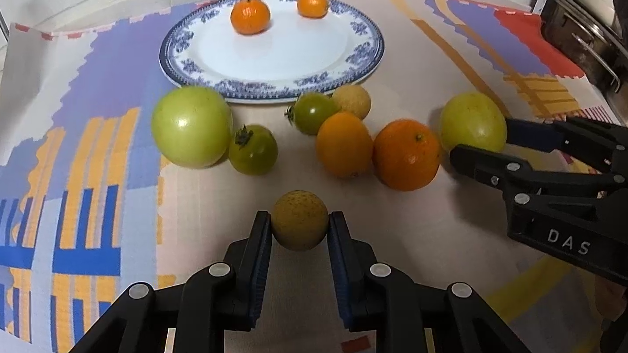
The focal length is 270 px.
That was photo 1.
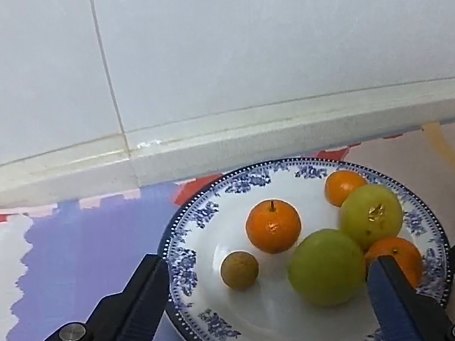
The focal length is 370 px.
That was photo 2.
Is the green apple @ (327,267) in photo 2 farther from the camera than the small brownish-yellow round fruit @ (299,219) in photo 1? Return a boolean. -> true
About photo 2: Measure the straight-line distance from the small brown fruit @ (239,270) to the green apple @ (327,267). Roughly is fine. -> 64 mm
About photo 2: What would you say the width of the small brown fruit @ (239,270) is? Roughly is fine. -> 27 mm
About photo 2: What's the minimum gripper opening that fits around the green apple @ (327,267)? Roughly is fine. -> 48 mm
